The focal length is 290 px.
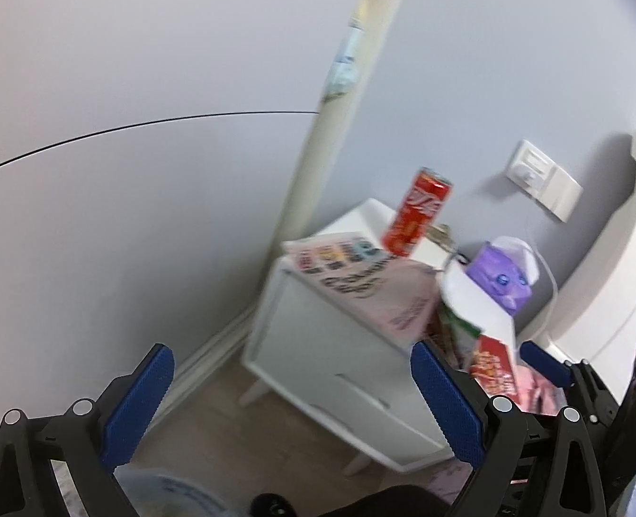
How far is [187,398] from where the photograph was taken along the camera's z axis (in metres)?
0.63

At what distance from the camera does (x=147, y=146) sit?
24.1 centimetres

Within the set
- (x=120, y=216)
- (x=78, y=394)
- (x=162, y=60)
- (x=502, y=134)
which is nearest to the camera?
(x=162, y=60)

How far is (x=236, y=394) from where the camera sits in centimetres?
70.0

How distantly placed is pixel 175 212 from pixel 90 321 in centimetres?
18.5

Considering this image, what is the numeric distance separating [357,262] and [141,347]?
384 millimetres

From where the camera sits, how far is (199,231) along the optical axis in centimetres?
40.7

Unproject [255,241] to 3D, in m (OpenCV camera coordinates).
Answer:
(-0.133, -0.036, 0.612)

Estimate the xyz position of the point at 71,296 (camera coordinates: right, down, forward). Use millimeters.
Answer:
(-271, 42, 235)

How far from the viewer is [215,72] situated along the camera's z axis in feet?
0.85

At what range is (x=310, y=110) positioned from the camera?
1.619ft

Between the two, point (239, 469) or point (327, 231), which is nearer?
point (327, 231)

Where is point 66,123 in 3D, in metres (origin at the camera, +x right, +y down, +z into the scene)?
(-0.195, -0.109, 0.145)

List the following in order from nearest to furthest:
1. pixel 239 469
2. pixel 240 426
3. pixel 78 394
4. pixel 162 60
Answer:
pixel 162 60, pixel 78 394, pixel 239 469, pixel 240 426

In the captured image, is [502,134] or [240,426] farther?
[240,426]

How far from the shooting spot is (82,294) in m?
0.25

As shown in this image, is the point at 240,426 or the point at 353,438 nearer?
the point at 353,438

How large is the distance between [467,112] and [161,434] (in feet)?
3.21

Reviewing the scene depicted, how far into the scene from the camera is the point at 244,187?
45.4 centimetres

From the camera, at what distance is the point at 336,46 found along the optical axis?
16.91 inches

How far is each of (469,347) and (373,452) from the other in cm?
31.1

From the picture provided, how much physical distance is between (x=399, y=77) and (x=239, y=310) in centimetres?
68.5

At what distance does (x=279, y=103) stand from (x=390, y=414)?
50.1cm
